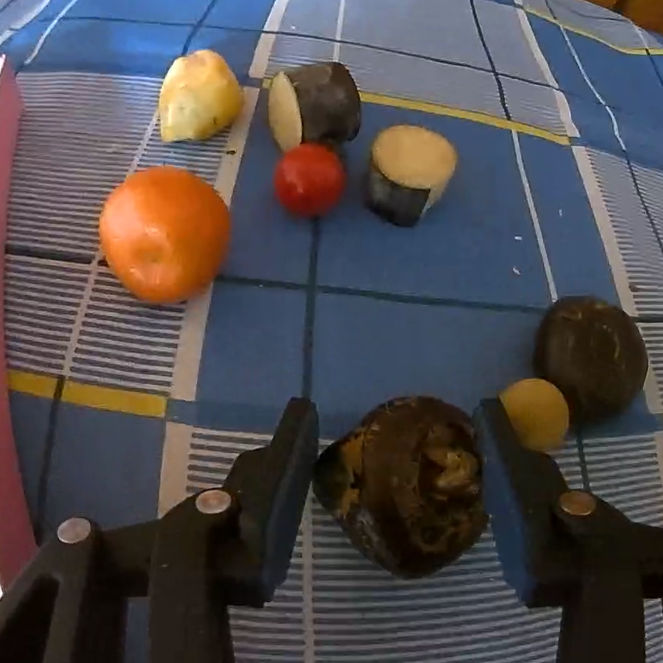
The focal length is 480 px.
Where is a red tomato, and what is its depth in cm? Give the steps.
Pixel: (309, 178)
Edge pixels: (305, 218), (312, 144)
Size in pixels = sqrt((312 - 305)^2 + (218 - 144)^2) = 74 px
Real size ≈ 2.7 cm
Distance from the camera = focal length * real size / size in pixels = 480 * 2.7 / 74 = 17.5 cm
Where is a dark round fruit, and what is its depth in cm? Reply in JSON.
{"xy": [589, 358], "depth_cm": 14.8}
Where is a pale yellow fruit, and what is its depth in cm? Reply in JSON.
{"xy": [200, 107], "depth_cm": 16.8}
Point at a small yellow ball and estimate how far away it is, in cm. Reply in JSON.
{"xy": [535, 414], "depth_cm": 13.6}
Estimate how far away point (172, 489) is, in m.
0.115
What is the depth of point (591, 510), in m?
0.072
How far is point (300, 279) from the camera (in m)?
0.162
